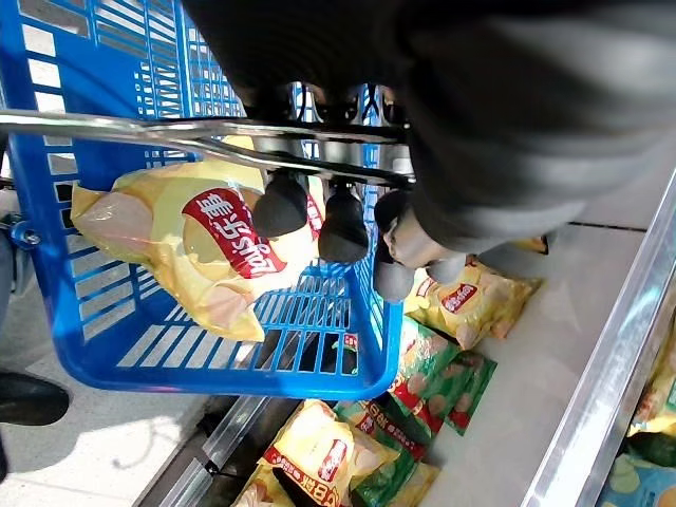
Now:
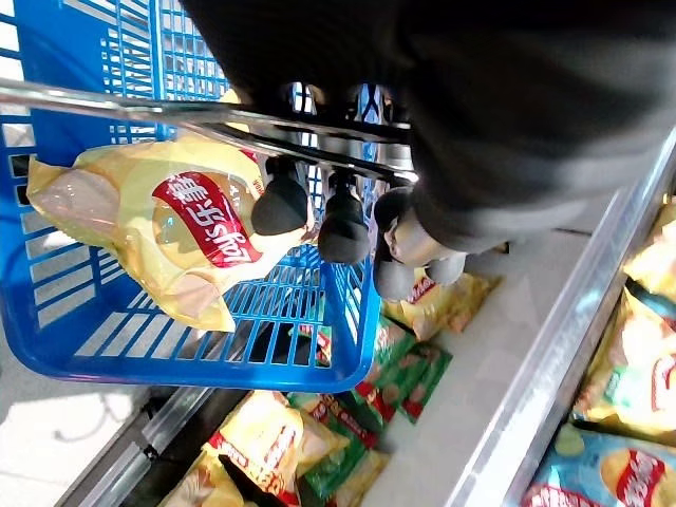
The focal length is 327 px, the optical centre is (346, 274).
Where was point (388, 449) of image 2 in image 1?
[437, 461]
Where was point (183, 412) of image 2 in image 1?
[239, 428]
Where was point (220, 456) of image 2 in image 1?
[274, 470]
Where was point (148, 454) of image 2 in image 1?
[209, 470]
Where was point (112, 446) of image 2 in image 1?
[173, 462]
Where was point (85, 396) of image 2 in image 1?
[147, 416]
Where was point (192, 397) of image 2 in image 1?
[246, 414]
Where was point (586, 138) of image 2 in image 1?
on the gripper
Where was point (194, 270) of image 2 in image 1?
moved
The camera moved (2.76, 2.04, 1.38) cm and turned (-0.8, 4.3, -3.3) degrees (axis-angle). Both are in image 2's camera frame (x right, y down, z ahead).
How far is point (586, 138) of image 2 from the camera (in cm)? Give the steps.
Match in image 1: it moves with the camera, so can't triangulate
Depth ≈ 4.7 cm
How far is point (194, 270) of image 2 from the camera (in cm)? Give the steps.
Match in image 1: it moved, so can't triangulate
Depth ≈ 19.9 cm
